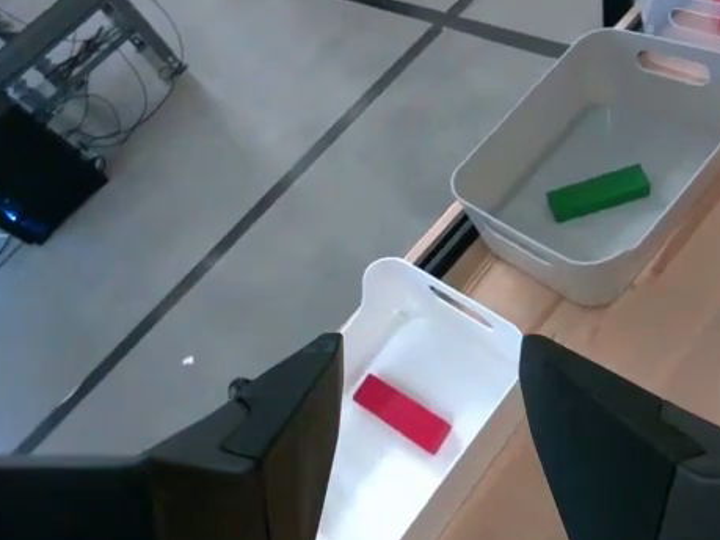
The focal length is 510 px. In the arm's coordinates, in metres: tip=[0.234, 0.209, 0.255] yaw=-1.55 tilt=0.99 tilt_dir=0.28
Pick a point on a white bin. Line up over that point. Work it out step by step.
White bin: at (429, 338)
Where the gripper would land: (570, 523)
Offset right in the picture: about -0.084 m
Offset up in the picture: about 0.141 m
Picture right, in the arm's axes = (cos(yaw), sin(yaw)) = (cos(-1.55), sin(-1.55)) = (0.021, -1.000)
Picture up, in the arm's axes = (-sin(yaw), cos(yaw)) = (1.000, 0.021)
Move = offset right * picture right + offset up * picture up = -0.084 * (0.021, -1.000) + 0.141 * (1.000, 0.021) = (0.139, 0.087) m
New position = tip + move = (0.234, 0.209) + (0.139, 0.087) = (0.373, 0.296) m
Length of the move = sqrt(0.139^2 + 0.087^2) = 0.164 m
Lined up already (within 0.02 m)? 0.164 >= 0.02, so no
